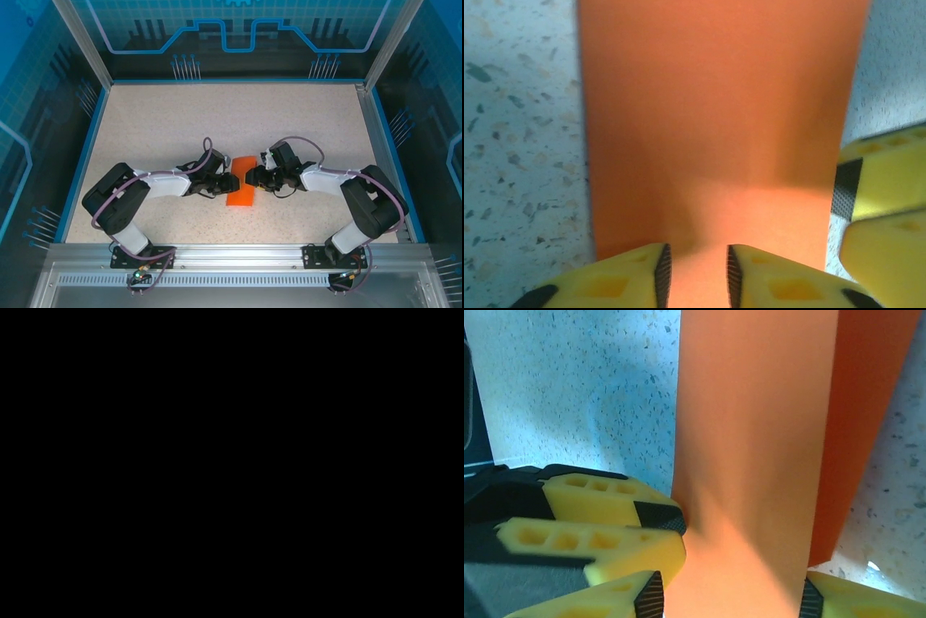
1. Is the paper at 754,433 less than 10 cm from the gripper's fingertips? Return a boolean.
true
